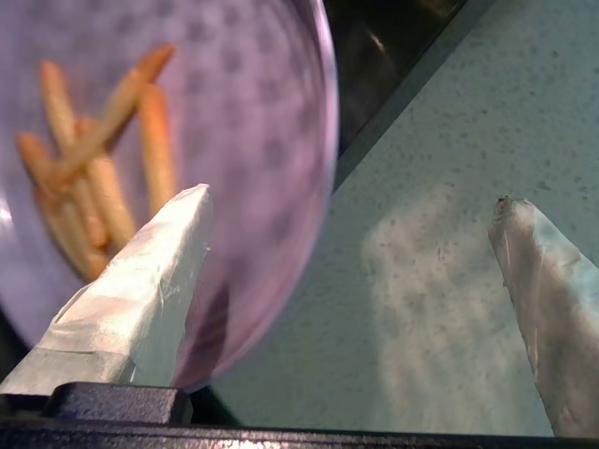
Between point <103, 33> and point <337, 338>, the one that lies farther from the camera is point <337, 338>.
From where the picture was taken, point <110, 79> is about 7.4 inches away.
Point <151, 319> appears at a camera distance of 3.1 inches.
Seen from the camera, point <112, 154> lies at a depth of 7.3 inches.
The 3D distance between point <569, 28> and point <151, 319> comes to 8.0 inches.
Point <569, 28> and point <43, 151> differ in depth, and the closer of them is point <569, 28>.
